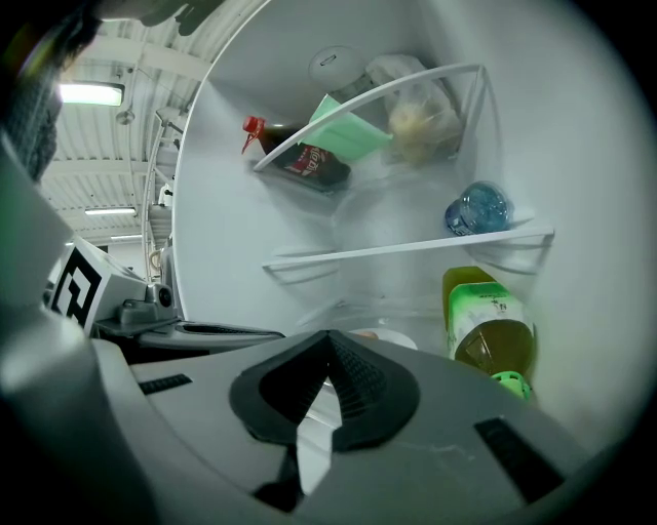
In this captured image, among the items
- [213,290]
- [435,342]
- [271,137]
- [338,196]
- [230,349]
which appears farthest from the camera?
[338,196]

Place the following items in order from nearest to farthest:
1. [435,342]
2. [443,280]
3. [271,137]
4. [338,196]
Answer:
[271,137] < [443,280] < [435,342] < [338,196]

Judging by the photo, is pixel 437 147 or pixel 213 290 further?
pixel 437 147

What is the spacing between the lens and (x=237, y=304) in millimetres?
236

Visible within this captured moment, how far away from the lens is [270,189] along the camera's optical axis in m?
0.308

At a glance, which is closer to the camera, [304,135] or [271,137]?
[304,135]

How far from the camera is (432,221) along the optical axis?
34.3cm

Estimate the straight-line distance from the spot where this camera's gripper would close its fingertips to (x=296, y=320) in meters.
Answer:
0.258

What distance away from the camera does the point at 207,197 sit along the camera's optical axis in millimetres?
204

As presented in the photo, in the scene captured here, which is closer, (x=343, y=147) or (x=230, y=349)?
(x=230, y=349)

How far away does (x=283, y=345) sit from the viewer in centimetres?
8.4

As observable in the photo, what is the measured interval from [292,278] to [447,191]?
1.417 ft

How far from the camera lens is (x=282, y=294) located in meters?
0.317

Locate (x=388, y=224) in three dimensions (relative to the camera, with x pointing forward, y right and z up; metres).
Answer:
(0.408, 0.163, 0.100)

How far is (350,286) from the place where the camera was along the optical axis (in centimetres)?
49.0

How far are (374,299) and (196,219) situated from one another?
1.513ft

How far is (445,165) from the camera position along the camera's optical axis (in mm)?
302

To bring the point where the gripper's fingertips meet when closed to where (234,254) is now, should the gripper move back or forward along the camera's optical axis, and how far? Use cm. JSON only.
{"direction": "forward", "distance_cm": 13.4}

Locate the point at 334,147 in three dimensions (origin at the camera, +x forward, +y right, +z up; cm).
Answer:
(25.1, 0.9, 21.0)

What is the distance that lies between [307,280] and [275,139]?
0.314 metres

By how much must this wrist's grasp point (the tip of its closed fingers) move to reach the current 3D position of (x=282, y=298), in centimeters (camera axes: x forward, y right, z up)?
(20.9, -9.2, -2.9)

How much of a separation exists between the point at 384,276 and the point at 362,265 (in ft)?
0.238

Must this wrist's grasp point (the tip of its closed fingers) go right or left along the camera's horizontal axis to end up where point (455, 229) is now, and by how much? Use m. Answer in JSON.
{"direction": "right", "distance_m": 0.224}

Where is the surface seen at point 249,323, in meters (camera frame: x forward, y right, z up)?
(0.249, -0.142, -0.113)

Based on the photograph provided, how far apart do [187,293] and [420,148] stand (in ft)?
1.632

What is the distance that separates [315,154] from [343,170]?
124 mm

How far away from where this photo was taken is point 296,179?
36.0 cm
